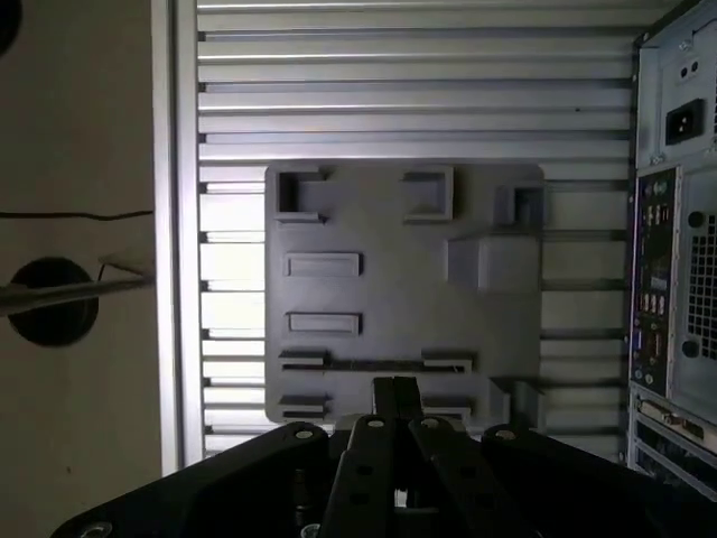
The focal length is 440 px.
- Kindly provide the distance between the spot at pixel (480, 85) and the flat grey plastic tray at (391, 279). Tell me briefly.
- Estimated: 166 mm.
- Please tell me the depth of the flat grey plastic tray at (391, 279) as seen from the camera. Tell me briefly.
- 345 mm from the camera.
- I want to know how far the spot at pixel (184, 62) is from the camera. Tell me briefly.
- Somewhere near 350 mm.
